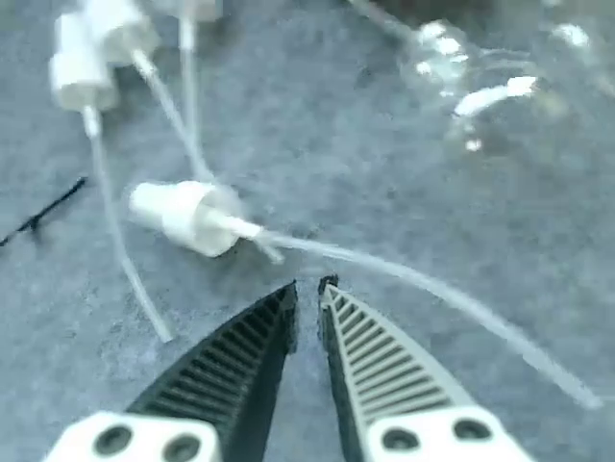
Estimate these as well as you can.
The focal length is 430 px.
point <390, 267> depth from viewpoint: 134 millimetres.
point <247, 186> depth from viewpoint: 151 millimetres.
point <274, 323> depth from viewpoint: 116 millimetres.
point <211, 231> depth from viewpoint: 144 millimetres.
